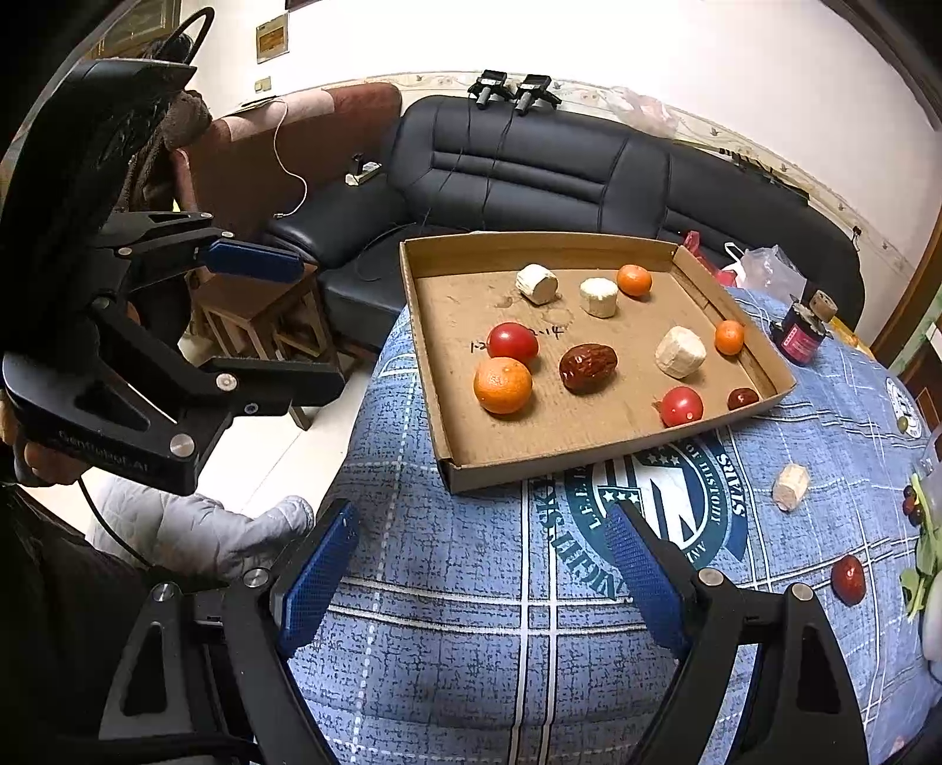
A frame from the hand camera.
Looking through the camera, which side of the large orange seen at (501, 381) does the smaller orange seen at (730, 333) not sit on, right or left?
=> left
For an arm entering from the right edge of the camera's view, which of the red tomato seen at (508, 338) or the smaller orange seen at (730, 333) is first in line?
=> the smaller orange
